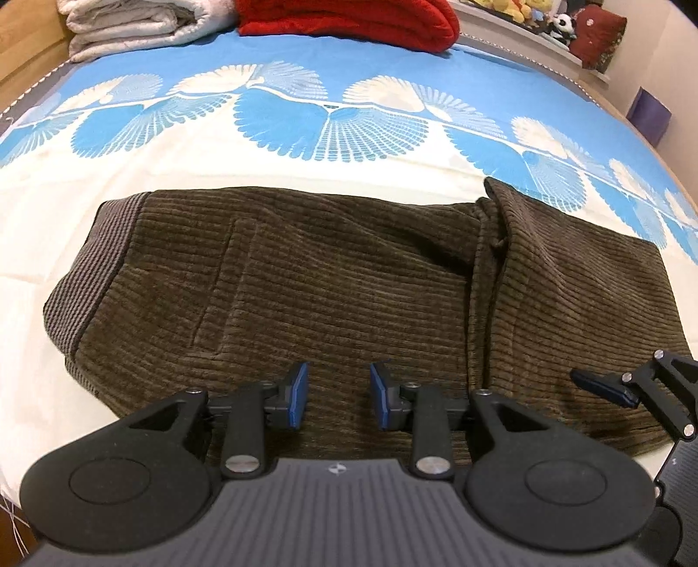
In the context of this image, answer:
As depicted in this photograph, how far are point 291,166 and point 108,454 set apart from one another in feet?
1.066

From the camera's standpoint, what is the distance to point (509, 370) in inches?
7.26

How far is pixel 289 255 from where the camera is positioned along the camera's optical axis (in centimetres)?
19.3

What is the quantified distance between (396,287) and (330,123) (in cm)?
29.3

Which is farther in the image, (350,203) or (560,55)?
(560,55)

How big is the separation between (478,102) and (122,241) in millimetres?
657

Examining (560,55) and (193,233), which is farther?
(560,55)

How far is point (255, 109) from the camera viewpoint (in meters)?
0.393

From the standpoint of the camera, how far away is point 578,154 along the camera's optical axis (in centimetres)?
50.4

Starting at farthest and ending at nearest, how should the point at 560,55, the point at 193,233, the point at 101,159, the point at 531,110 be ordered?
the point at 560,55 > the point at 531,110 > the point at 101,159 > the point at 193,233

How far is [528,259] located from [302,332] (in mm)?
159

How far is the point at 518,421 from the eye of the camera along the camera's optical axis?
7.8 centimetres

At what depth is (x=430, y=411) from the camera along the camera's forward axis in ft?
0.286

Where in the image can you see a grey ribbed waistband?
[94, 261]

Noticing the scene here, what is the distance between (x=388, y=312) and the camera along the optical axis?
196 mm

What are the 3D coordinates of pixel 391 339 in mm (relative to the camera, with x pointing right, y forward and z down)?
(29, 190, 29)

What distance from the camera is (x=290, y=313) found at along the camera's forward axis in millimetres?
184

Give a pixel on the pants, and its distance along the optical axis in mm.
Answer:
[305, 284], 191 mm

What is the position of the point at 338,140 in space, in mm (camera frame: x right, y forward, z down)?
(-6, 368, -187)
